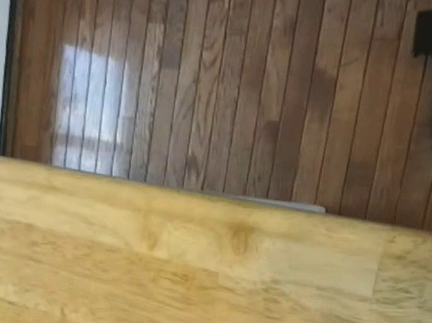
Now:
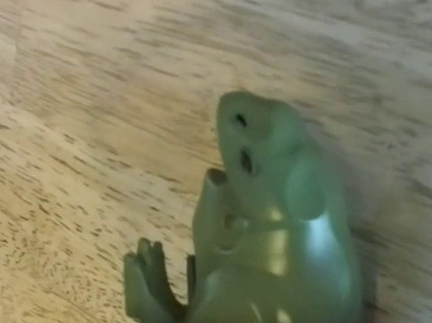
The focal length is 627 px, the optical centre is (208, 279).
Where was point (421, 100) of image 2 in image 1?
out of view
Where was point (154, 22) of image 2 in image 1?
out of view
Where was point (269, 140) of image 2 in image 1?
out of view
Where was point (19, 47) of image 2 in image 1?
out of view
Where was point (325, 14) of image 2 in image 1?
out of view
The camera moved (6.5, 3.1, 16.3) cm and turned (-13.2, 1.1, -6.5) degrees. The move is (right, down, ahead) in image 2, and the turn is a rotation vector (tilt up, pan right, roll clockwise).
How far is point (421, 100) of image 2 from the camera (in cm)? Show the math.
Match in image 1: out of view, so can't triangulate
Depth: about 16.1 cm
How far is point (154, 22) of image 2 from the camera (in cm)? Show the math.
Match in image 1: out of view, so can't triangulate
Depth: about 20.0 cm
